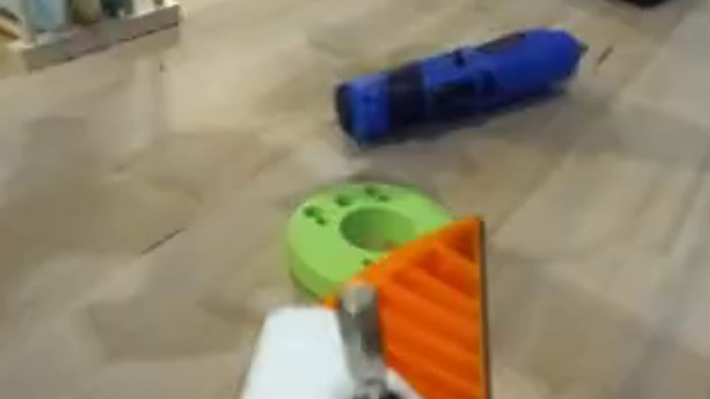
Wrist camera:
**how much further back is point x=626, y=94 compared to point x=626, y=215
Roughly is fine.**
Approximately 0.13 m.

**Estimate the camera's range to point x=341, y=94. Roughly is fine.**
Maybe 0.52 m.

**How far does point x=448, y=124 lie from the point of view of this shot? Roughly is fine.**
Roughly 0.56 m.

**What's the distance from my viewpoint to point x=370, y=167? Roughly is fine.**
Maybe 0.51 m.

